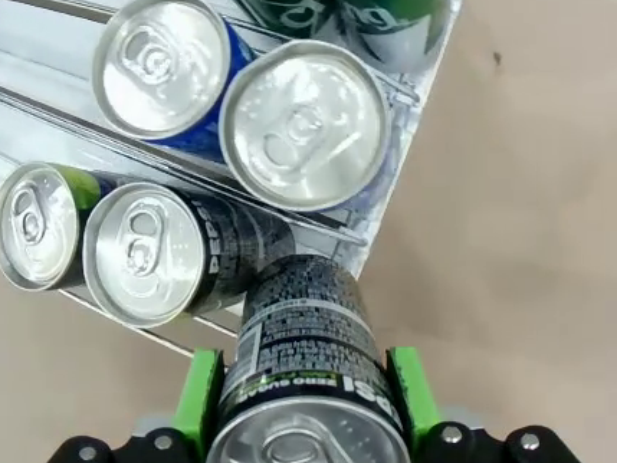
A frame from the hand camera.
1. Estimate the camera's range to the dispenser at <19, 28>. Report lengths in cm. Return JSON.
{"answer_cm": 32.3}
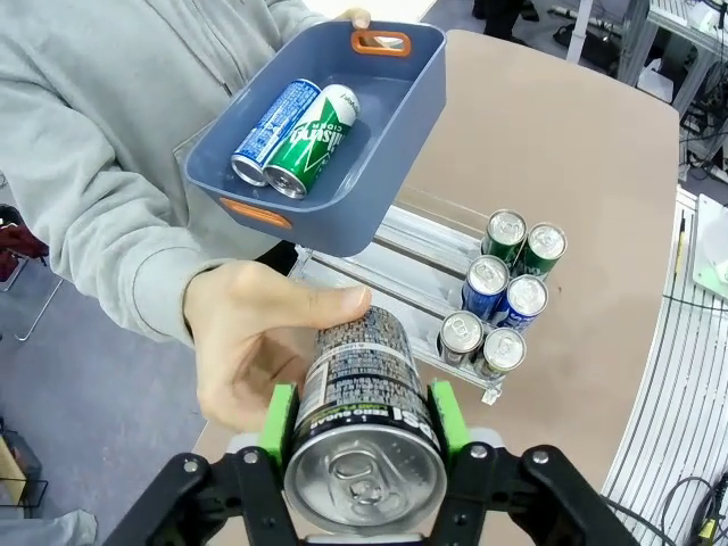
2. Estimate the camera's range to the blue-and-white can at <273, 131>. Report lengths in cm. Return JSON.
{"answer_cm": 40.5}
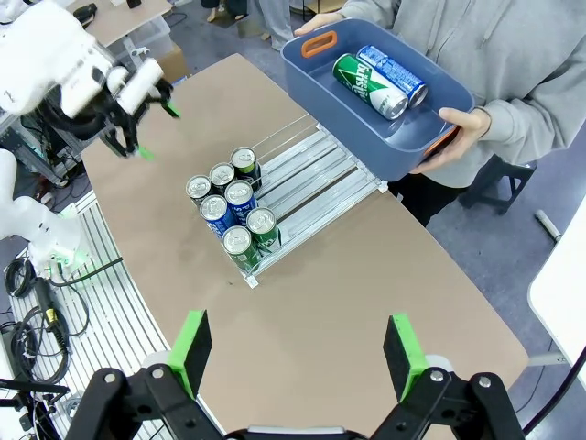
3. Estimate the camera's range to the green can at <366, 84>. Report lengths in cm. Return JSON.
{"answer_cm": 50.3}
